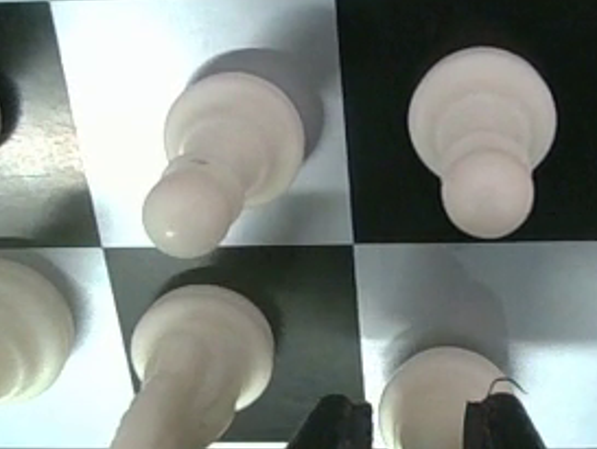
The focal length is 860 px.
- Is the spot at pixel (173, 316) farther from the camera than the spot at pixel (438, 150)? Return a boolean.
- true
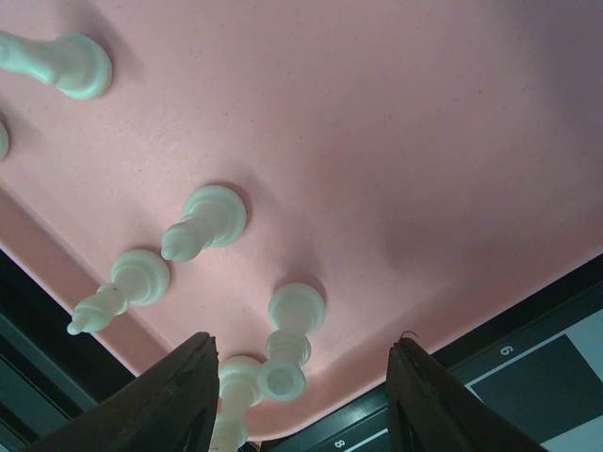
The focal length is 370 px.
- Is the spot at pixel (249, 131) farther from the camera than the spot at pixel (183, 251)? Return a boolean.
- true
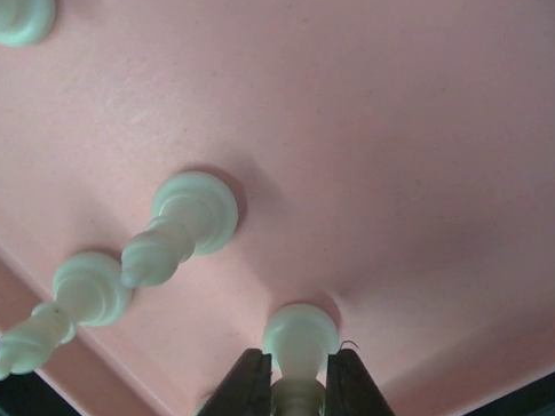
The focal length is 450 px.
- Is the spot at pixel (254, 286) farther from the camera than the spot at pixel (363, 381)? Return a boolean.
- true
